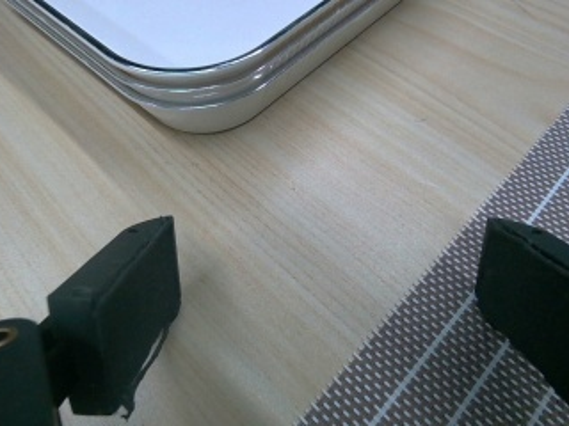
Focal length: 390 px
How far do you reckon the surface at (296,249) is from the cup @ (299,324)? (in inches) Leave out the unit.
no cup visible

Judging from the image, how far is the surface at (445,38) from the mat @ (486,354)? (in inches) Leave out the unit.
4.8

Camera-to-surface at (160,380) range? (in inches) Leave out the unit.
3.7

